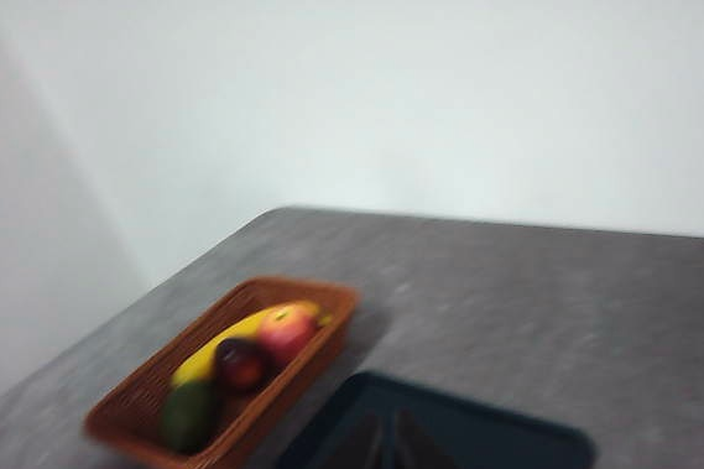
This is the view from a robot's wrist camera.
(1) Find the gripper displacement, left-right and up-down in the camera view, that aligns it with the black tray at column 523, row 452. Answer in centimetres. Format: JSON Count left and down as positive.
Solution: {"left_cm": -12.3, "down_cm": 23.6}
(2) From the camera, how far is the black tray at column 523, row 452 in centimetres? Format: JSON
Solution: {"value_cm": 49.4}
